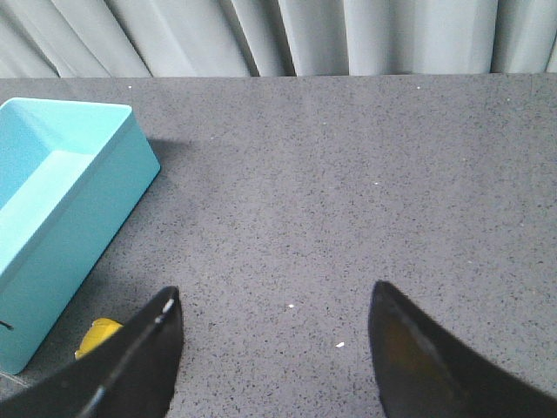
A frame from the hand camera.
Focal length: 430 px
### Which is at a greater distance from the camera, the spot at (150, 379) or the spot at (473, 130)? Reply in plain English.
In terms of distance to the camera, between the spot at (150, 379) and the spot at (473, 130) the larger belongs to the spot at (473, 130).

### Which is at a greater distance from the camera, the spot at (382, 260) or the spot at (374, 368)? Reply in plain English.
In terms of distance to the camera, between the spot at (382, 260) and the spot at (374, 368) the larger belongs to the spot at (382, 260).

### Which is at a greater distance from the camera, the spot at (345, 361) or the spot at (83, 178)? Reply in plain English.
In terms of distance to the camera, between the spot at (345, 361) and the spot at (83, 178) the larger belongs to the spot at (83, 178).

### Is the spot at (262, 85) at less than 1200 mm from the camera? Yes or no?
yes

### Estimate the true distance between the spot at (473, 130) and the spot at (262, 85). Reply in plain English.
The straight-line distance between the spot at (473, 130) and the spot at (262, 85) is 310 mm.

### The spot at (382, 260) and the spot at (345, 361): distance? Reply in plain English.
Taking depth into account, the spot at (382, 260) and the spot at (345, 361) are 106 mm apart.

